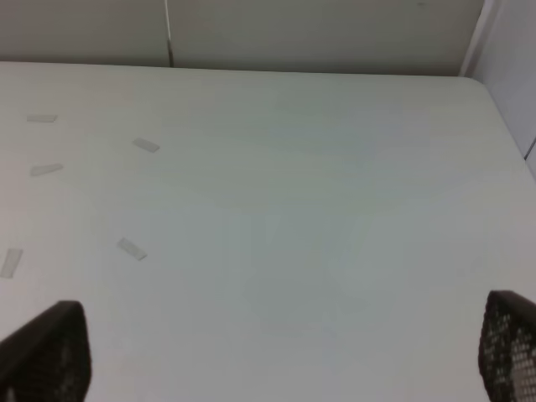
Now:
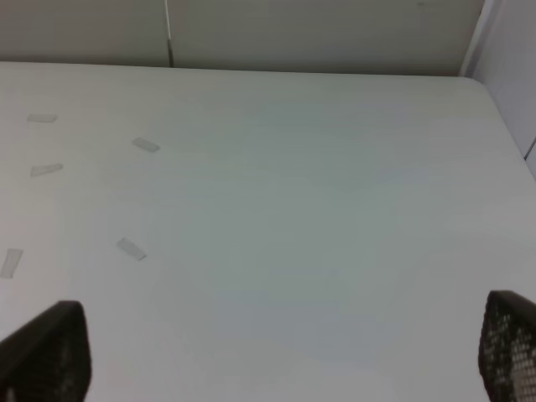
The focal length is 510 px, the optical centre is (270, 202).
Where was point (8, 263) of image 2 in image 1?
[8, 263]
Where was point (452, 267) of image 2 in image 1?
[453, 267]
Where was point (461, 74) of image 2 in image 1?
[461, 74]
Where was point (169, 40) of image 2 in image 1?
[168, 41]
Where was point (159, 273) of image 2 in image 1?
[159, 273]
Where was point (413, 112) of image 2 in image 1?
[413, 112]
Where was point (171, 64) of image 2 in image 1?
[171, 64]
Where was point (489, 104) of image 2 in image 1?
[489, 104]
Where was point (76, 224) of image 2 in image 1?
[76, 224]
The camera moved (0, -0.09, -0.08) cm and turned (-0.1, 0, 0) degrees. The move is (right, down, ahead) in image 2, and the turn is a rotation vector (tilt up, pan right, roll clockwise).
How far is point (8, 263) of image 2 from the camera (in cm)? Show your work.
Match in image 1: (8, 263)
Lens distortion: small
Corrected for the turn = (8, 263) rotated by (0.1, 0, 0) degrees = (8, 262)
Shift in y = 262 - 263 = -1 px, too small to triangulate
Estimated depth ≈ 45.4 cm
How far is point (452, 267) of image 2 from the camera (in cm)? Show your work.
Match in image 1: (453, 267)
Lens distortion: small
Corrected for the turn = (453, 267) rotated by (0.1, 0, 0) degrees = (453, 266)
Shift in x = 453 - 452 = 1 px, too small to triangulate
Estimated depth ≈ 47.8 cm
